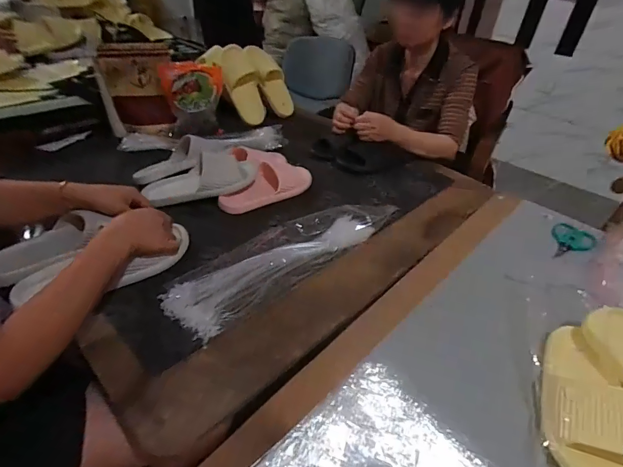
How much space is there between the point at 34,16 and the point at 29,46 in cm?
18.0

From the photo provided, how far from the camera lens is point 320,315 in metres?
0.609

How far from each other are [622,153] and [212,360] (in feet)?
3.696

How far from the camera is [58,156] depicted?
1057 mm

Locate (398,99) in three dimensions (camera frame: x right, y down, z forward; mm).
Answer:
(323, -500, 1365)

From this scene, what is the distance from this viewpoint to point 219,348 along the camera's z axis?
0.545 metres

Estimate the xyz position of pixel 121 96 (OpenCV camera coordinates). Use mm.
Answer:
(-579, -419, 1119)

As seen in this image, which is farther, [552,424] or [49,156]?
[49,156]

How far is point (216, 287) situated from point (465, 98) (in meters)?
1.005

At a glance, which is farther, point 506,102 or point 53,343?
point 506,102

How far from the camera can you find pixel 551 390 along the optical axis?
50.1cm

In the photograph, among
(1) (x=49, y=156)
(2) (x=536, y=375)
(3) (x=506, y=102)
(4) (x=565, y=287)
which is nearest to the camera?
(2) (x=536, y=375)

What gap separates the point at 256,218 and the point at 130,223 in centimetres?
27.8

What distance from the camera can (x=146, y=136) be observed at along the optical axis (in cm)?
110.0

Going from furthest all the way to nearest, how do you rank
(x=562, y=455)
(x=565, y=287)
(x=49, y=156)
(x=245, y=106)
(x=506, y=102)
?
(x=506, y=102) > (x=245, y=106) > (x=49, y=156) > (x=565, y=287) > (x=562, y=455)

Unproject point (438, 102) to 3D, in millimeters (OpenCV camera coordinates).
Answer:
(439, -451, 1266)

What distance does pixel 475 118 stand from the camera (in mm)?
1508

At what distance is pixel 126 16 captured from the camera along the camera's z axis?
1676 millimetres

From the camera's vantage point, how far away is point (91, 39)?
152.7 cm

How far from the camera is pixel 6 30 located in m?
1.406

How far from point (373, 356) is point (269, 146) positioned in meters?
0.745

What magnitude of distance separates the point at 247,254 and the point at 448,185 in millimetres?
597

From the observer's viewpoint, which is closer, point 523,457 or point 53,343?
point 523,457
